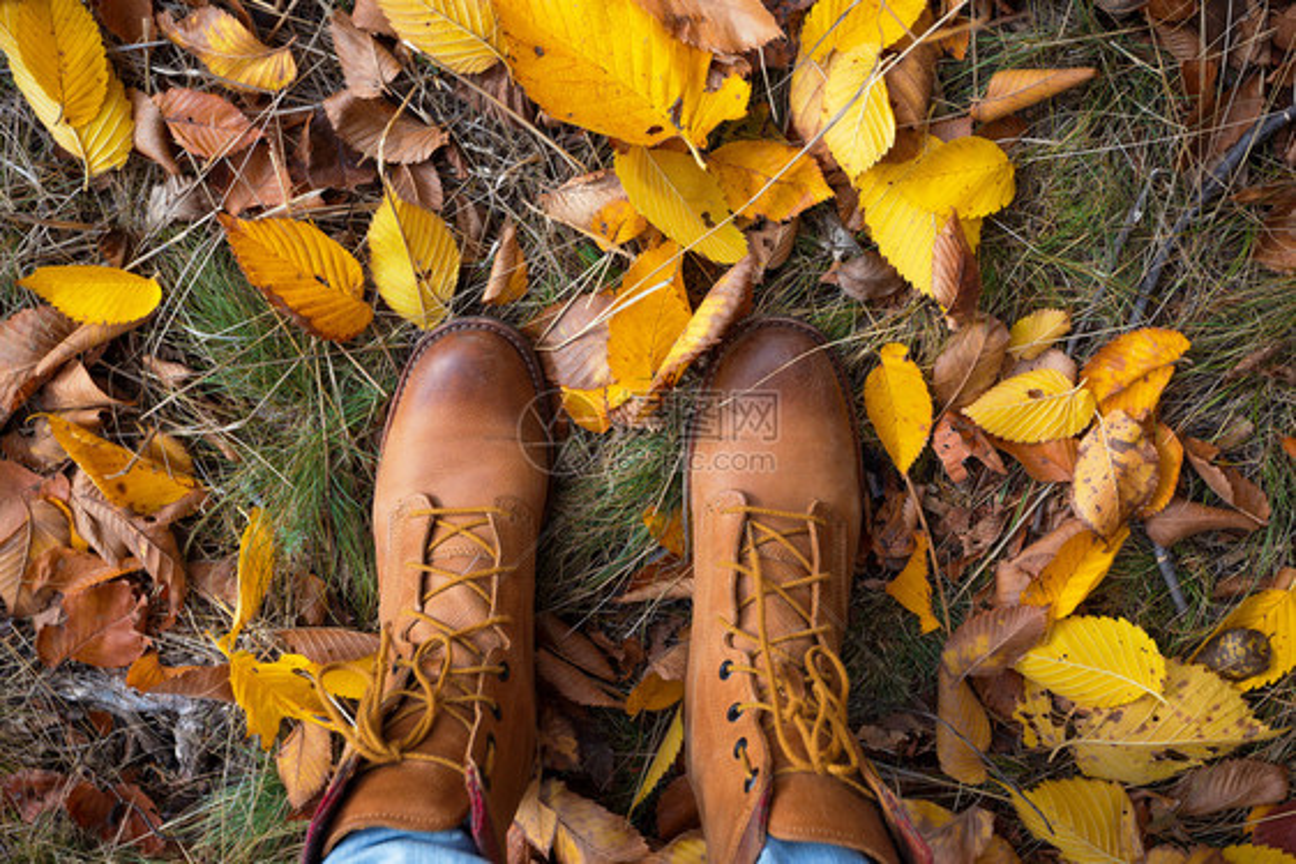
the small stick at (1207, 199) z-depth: 0.567 m
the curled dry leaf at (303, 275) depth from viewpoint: 0.555 m
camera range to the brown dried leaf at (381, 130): 0.569 m
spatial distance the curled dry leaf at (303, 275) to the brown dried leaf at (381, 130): 0.100 m
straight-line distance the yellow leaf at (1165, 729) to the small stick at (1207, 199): 0.318 m
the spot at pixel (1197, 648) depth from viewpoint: 0.583 m
